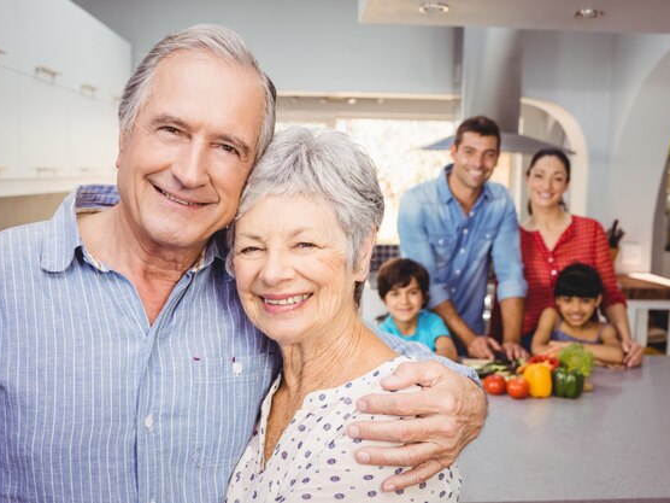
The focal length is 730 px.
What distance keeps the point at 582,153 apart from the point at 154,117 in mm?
4438

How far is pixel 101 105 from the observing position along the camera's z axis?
440 cm

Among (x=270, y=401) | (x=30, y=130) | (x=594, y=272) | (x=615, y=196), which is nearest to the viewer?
(x=270, y=401)

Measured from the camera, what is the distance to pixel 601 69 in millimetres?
4971

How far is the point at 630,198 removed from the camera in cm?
486

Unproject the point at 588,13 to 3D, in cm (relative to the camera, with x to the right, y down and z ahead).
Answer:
(90, -84, 258)

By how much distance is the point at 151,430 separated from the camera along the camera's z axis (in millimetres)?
1092

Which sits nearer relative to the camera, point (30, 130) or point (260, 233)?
point (260, 233)

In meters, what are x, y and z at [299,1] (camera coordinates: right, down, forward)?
(-0.24, -1.69, 4.96)

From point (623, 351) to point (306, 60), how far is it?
3.22 m

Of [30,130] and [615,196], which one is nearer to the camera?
[30,130]

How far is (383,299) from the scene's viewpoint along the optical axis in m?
2.66

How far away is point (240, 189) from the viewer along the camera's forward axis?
1.11m

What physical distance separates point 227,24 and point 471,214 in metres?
2.91

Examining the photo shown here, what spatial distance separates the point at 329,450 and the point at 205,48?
614 mm

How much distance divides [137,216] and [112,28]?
426 cm

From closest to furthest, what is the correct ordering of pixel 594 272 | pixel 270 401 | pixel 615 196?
pixel 270 401 < pixel 594 272 < pixel 615 196

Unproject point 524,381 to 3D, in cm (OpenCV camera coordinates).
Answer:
(56, 38, 214)

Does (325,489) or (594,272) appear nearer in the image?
(325,489)

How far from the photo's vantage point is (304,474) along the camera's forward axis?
1040 mm

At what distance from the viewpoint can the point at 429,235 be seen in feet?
9.42

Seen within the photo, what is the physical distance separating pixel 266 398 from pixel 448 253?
1.77 metres

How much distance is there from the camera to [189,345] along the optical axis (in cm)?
115
